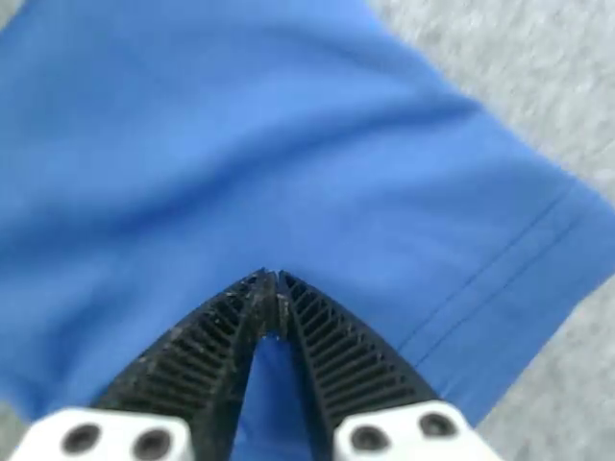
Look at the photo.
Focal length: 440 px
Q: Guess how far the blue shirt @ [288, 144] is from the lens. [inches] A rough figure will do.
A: About 5 in from the camera.
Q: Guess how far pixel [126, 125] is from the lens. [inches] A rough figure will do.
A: About 5 in from the camera.
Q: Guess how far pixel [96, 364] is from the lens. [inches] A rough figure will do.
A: About 6 in from the camera.
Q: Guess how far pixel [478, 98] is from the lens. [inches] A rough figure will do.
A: About 6 in from the camera.
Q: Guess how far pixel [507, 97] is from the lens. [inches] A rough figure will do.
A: About 6 in from the camera.
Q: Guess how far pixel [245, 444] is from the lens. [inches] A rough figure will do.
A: About 6 in from the camera.
